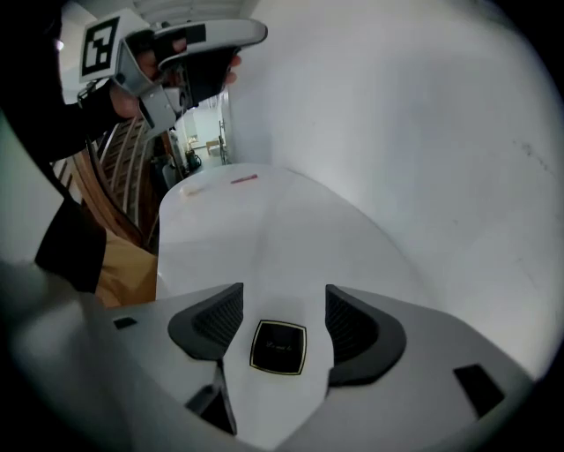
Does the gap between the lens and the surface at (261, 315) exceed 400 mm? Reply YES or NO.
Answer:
NO
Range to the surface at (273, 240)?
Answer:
Roughly 298 mm.
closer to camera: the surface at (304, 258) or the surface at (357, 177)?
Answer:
That would be the surface at (304, 258).
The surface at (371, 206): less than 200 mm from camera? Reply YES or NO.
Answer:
NO
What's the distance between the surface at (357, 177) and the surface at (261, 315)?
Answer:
416 mm or so.
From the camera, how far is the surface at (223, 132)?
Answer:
Roughly 2939 mm.
